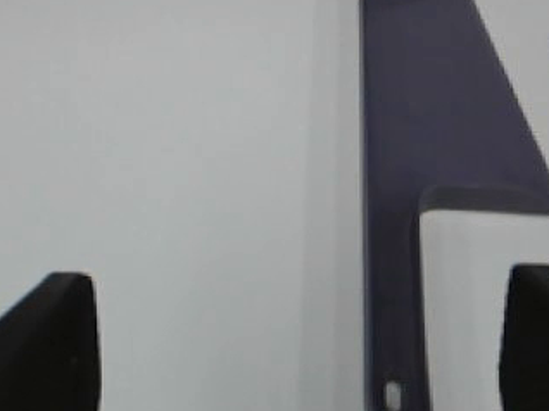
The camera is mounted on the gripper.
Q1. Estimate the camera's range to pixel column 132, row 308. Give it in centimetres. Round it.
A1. 42

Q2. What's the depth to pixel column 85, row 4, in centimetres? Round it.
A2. 53

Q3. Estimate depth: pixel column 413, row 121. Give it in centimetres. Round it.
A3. 48

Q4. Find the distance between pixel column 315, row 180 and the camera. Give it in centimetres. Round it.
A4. 46

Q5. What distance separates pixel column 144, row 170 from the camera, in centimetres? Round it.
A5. 46

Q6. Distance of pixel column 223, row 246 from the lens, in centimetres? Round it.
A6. 44

